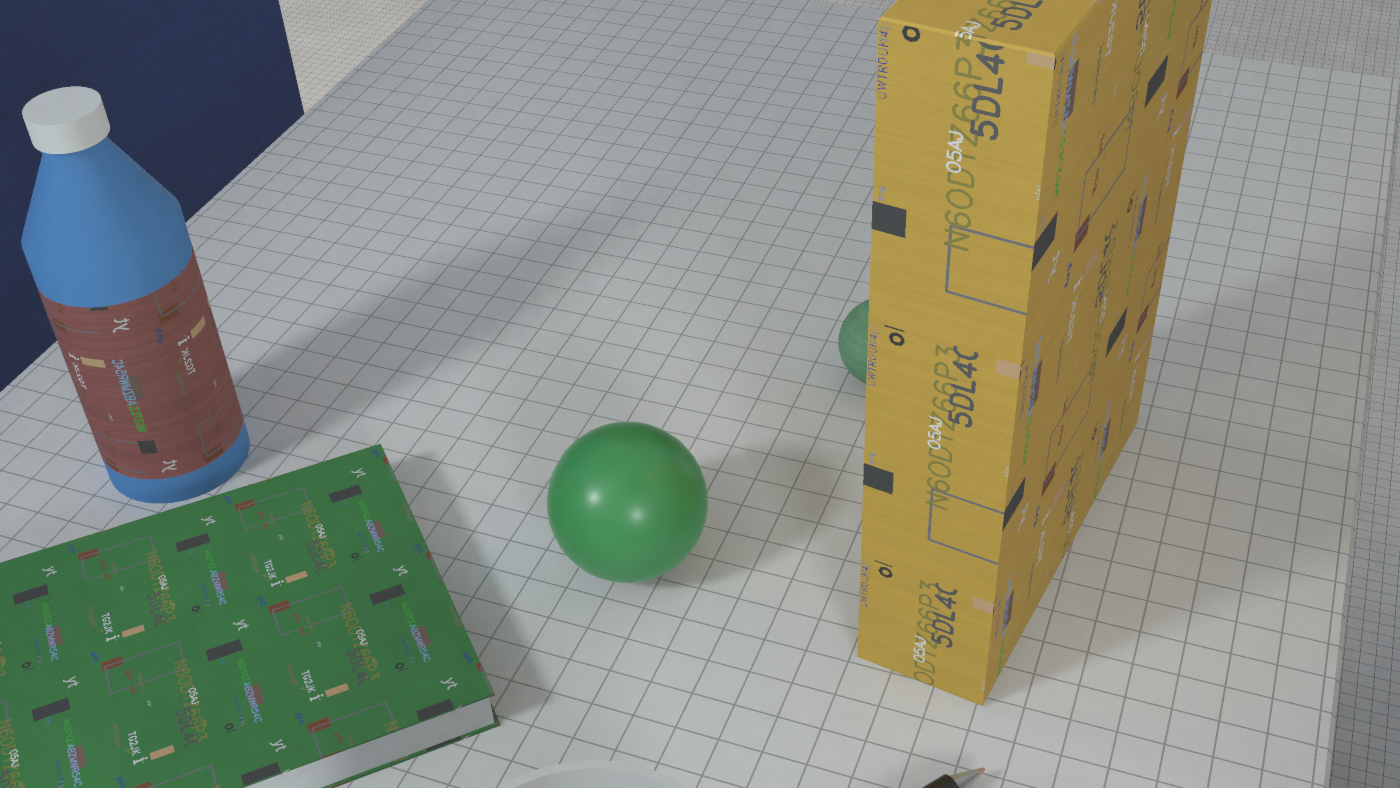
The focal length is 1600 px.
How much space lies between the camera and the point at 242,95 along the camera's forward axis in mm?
1244

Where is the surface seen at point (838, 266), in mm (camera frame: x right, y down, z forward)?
(73, -67, 842)

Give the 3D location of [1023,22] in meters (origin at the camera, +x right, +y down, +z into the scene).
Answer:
(0.091, -0.105, 0.453)

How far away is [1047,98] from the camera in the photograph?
44.7 centimetres

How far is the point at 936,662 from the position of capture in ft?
2.016

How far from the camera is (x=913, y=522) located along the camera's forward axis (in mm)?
575

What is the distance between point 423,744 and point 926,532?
207mm

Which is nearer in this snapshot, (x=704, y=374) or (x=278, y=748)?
(x=278, y=748)

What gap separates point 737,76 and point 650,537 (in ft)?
1.477

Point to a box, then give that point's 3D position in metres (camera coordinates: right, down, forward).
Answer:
(1008, 303), at (0.095, -0.028, 0.496)

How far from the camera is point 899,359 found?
53.2 cm

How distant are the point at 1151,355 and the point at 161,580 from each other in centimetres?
46.5

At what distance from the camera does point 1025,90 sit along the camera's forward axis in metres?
0.449

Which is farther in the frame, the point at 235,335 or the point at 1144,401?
the point at 235,335

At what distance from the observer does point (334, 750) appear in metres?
0.590

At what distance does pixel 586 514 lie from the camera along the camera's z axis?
0.634 m

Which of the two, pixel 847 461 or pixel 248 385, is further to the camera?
pixel 248 385

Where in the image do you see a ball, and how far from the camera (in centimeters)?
[627,502], 63.0 centimeters

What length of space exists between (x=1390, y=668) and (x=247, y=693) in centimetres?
119.3
